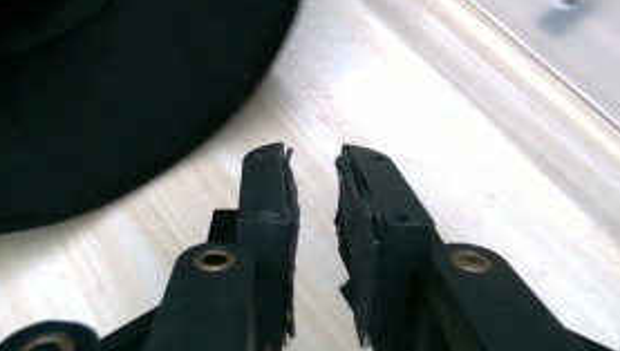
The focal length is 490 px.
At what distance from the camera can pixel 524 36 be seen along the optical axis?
0.630 ft

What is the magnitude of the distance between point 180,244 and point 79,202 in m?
0.039

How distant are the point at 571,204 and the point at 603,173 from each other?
0.017m

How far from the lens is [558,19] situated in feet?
0.637

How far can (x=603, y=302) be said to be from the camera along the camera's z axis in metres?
0.160

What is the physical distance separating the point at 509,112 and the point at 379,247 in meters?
0.125

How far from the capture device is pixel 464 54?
0.190 metres

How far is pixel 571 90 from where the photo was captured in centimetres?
18.5

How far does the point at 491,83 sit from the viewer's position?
186mm

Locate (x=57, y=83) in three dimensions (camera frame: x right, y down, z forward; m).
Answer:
(-0.096, -0.035, 0.175)

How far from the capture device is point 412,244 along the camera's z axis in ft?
0.256

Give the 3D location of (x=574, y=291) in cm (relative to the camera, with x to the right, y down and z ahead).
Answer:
(8.2, 3.6, 16.1)

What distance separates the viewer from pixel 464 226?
166mm

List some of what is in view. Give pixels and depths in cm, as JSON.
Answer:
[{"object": "hat brim", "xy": [74, 54], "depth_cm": 17.8}]

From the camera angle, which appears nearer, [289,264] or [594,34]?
[289,264]

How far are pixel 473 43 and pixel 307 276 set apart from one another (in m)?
0.111

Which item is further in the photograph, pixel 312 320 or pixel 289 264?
pixel 312 320

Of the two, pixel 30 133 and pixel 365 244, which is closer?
pixel 365 244
